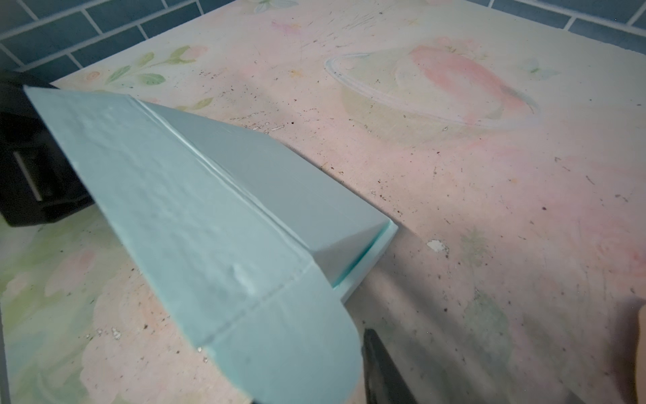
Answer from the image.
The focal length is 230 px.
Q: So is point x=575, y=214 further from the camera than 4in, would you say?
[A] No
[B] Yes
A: B
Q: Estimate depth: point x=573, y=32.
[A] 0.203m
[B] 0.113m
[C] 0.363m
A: C
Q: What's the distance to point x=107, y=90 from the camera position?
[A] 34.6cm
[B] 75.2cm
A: A
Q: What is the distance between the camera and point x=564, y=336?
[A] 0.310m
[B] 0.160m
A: B
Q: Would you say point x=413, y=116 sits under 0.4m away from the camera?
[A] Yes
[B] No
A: A
